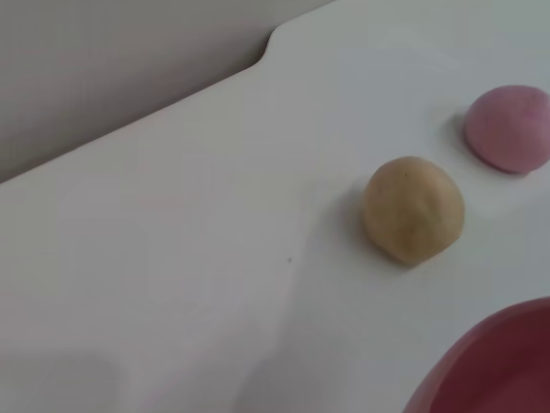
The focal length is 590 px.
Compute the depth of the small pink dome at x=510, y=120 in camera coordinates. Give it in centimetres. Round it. 41 centimetres, roughly.
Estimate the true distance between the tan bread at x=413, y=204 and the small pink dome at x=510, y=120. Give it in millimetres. Approximately 123 millimetres.
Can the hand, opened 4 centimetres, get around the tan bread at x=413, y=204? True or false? false
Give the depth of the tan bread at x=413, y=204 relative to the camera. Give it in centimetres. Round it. It's 35 centimetres away.
